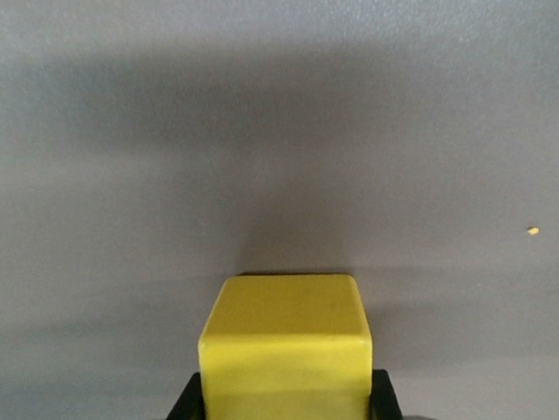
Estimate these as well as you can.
Checking the spot at (488, 378) against the spot at (338, 51), the farther from the camera turns out to be the spot at (488, 378).
Looking at the spot at (341, 271) and the spot at (144, 11), the camera sits closer to the spot at (144, 11).
Measured from the camera, the spot at (477, 185) is 6 inches away.
The estimated distance from the spot at (338, 51) to the spot at (341, 271) is 3 inches.
Seen from the camera, the spot at (217, 211) lies at a depth of 7 inches.
